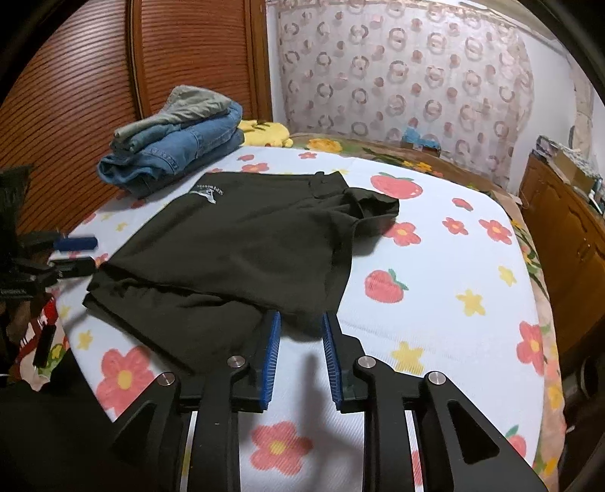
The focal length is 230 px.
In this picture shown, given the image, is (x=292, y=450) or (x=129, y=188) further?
(x=129, y=188)

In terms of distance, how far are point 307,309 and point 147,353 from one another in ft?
0.447

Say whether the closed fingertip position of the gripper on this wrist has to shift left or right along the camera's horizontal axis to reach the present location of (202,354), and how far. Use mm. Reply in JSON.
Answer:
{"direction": "left", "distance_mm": 64}

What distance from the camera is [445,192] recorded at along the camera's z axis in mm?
330

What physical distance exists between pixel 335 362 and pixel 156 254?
0.611 feet

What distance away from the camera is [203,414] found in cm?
5.2

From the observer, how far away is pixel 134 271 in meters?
0.170

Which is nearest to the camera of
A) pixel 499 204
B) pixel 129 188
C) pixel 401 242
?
pixel 401 242

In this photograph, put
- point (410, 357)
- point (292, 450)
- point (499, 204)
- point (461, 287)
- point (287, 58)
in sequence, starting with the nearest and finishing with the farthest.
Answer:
1. point (292, 450)
2. point (410, 357)
3. point (461, 287)
4. point (499, 204)
5. point (287, 58)

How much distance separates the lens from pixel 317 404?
0.134m

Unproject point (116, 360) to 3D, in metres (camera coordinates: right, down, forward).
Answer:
(-0.160, 0.089, 0.144)

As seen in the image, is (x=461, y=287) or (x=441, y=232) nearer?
(x=461, y=287)

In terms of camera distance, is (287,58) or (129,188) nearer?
(129,188)

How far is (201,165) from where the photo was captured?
380 mm

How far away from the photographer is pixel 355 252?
0.774 feet

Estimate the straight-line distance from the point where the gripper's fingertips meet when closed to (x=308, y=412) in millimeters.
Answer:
64

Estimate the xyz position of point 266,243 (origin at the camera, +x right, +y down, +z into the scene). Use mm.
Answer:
(-28, -12, 196)

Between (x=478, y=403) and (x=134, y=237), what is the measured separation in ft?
1.136

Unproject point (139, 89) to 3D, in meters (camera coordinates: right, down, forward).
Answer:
(-0.604, -0.630, 0.553)

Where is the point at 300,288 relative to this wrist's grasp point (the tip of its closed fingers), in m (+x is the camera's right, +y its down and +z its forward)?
(-0.001, -0.013, 0.050)

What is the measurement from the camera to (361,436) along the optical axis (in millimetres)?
115

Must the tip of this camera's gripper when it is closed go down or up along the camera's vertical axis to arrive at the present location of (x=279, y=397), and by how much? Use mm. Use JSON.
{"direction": "down", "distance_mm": 57}

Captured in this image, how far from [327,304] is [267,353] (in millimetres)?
99

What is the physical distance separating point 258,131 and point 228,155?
2.553 feet

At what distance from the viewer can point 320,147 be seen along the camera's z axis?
1.223m

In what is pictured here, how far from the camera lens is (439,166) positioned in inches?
42.74

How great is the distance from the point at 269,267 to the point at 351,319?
77 mm
